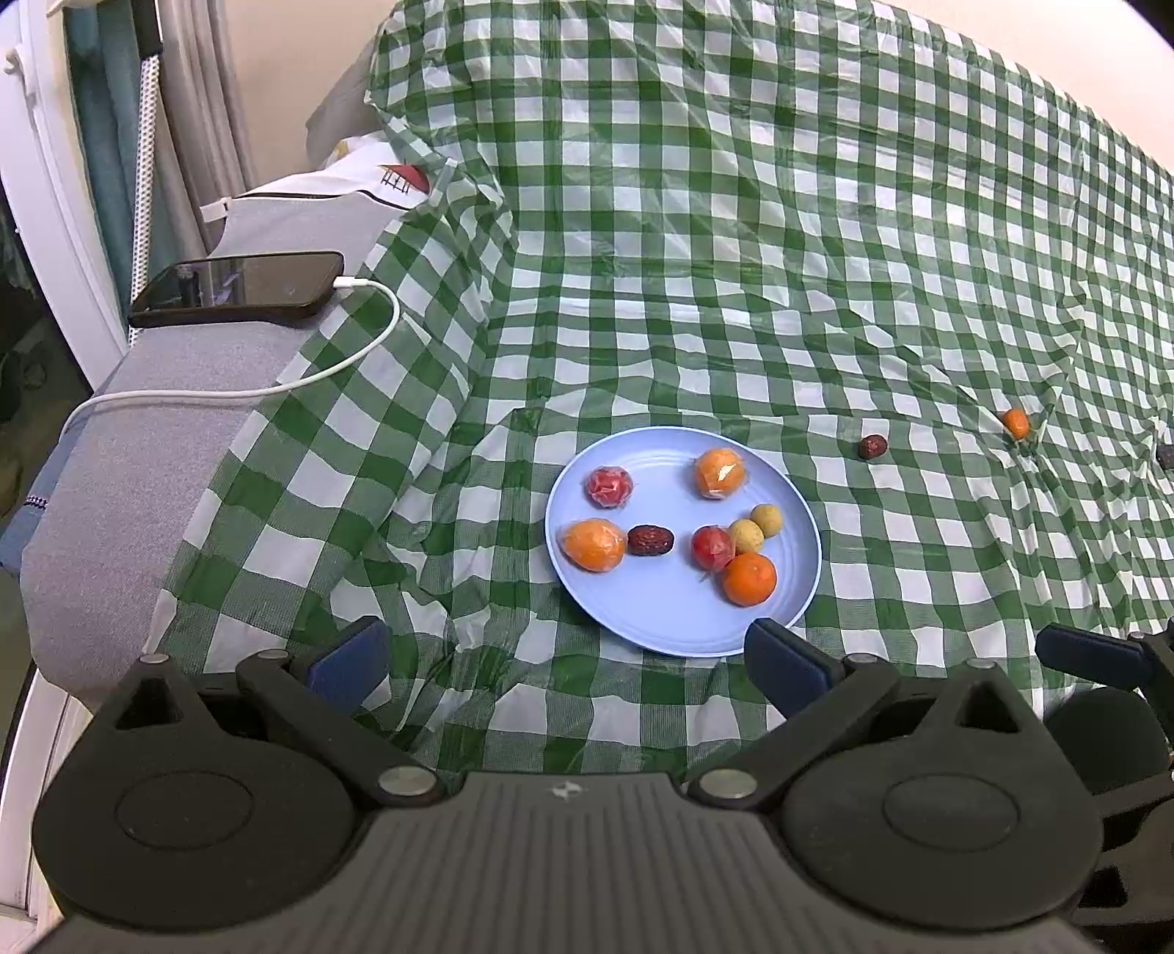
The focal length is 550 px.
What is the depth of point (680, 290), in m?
0.615
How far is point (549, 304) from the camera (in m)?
0.588
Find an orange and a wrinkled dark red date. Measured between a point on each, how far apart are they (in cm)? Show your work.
Orange: at (748, 581), depth: about 34.6 cm
Wrinkled dark red date: at (646, 541), depth: about 37.1 cm
Difference across the image: about 7.1 cm
Depth difference = 37.1 - 34.6 = 2.5 cm
Distance = sqrt(difference across the image^2 + depth difference^2) = sqrt(7.1^2 + 2.5^2) = 7.5 cm
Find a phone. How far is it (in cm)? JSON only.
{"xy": [287, 286], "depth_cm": 31.3}
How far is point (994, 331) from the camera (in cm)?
55.4
